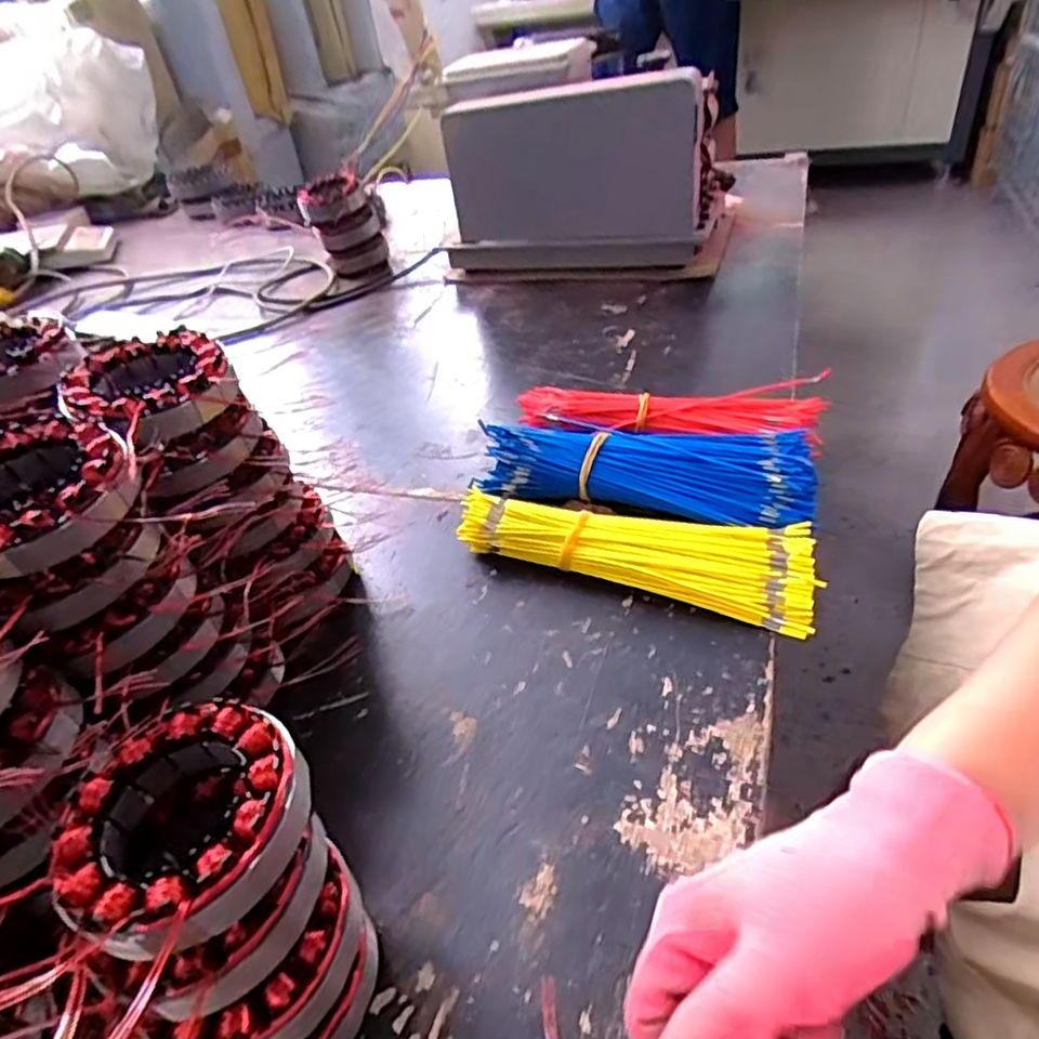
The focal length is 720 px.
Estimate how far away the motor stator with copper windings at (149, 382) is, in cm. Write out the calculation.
Opposite edges: (68, 412), (223, 349)
Physical size ≈ 9.3 cm
Size in the image = sqrt((223 - 68)^2 + (412 - 349)^2) = 167 px
Distance from the camera = focal length * physical size / size in the image = 720 * 9.3 / 167 = 40.1 cm
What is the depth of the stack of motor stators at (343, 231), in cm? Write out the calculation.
Opposite edges: (323, 177), (377, 274)
Physical size ≈ 15.5 cm
Size in the image = sqrt((377 - 323)^2 + (274 - 177)^2) = 111 px
Distance from the camera = focal length * physical size / size in the image = 720 * 15.5 / 111 = 100.5 cm
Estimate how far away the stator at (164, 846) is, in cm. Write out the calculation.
Opposite edges: (74, 932), (283, 723)
Physical size ≈ 10.9 cm
Size in the image = sqrt((283 - 74)^2 + (932 - 723)^2) = 296 px
Distance from the camera = focal length * physical size / size in the image = 720 * 10.9 / 296 = 26.5 cm
